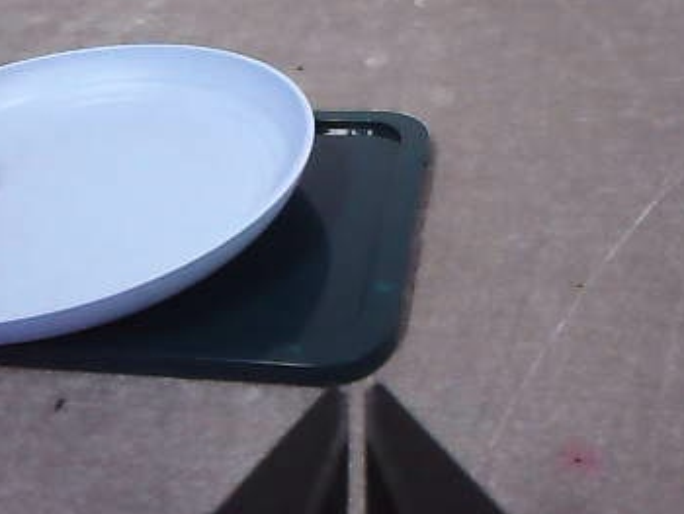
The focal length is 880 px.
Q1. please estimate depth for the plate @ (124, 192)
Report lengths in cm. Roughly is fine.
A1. About 36 centimetres

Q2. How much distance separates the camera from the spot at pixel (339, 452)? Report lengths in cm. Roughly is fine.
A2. About 10 centimetres

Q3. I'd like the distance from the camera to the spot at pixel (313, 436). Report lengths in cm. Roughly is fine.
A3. About 11 centimetres

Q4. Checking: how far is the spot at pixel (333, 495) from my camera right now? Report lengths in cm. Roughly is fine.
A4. About 9 centimetres

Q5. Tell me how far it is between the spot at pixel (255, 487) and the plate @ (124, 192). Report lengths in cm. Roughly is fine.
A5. About 28 centimetres

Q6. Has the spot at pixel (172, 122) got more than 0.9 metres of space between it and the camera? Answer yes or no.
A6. No

